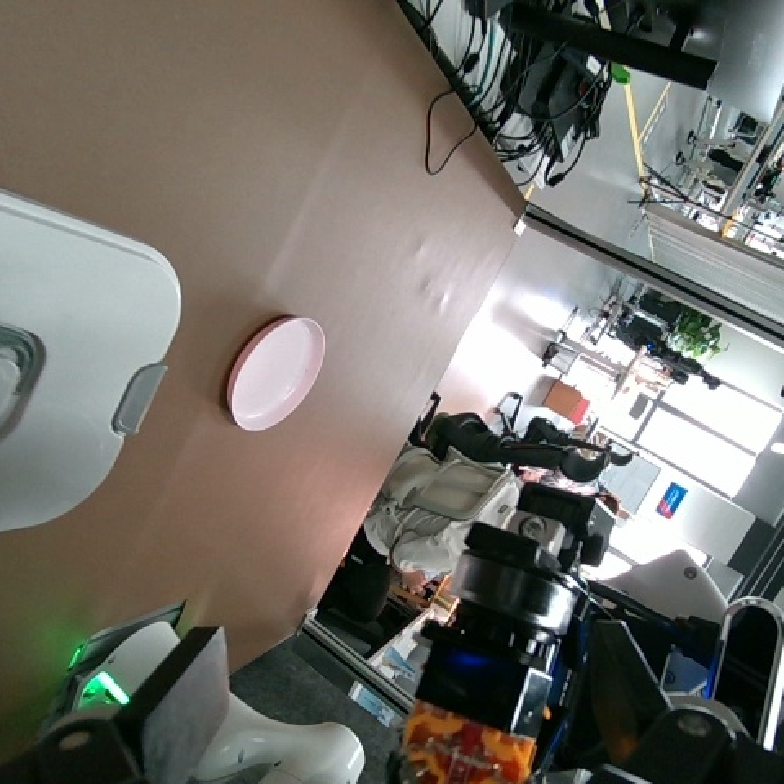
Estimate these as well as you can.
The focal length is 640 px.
claw alignment to the box at <23, 376> (m):
left by 0.271; up by 0.055
depth reading for the box at <23, 376> (m):
0.410
